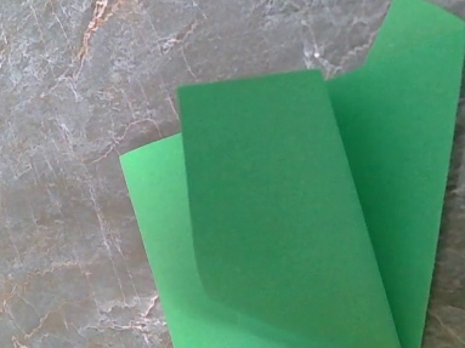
**Quick question, how long is the green paper at (278, 222)? Tell me briefly.**
It's 5.1 cm long.

**Depth reading at the green paper at (278, 222)? Tell me briefly.**
Somewhere near 8.1 cm.

